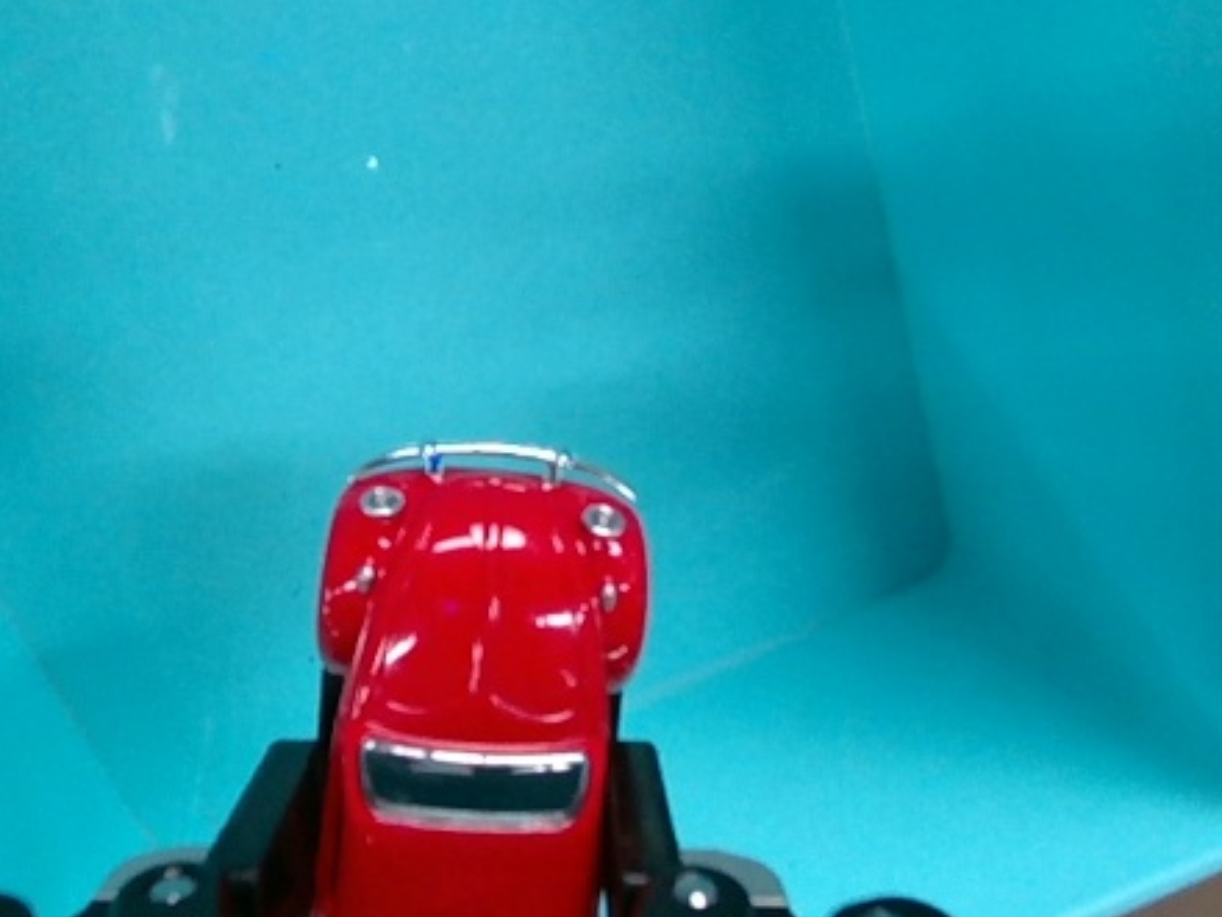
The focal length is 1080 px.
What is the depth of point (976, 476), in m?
0.247
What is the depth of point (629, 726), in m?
0.257
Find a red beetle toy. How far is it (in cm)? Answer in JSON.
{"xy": [479, 785], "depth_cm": 12.9}
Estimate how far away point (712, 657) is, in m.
0.262
